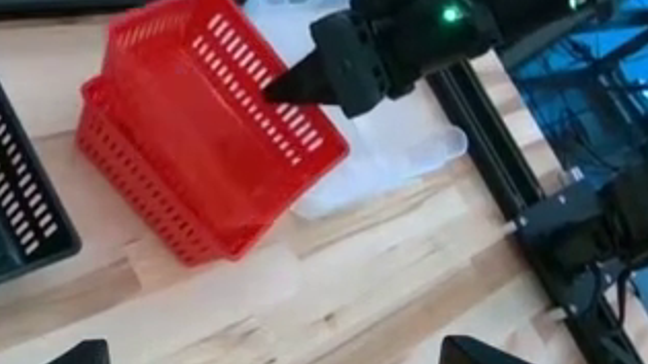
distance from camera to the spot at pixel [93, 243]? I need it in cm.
43.8 centimetres.
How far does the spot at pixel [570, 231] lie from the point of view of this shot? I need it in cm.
78.3 centimetres.
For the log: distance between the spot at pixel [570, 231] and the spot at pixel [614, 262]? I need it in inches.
2.4 inches.
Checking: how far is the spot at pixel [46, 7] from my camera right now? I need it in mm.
490 millimetres.
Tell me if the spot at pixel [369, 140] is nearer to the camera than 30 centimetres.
No.
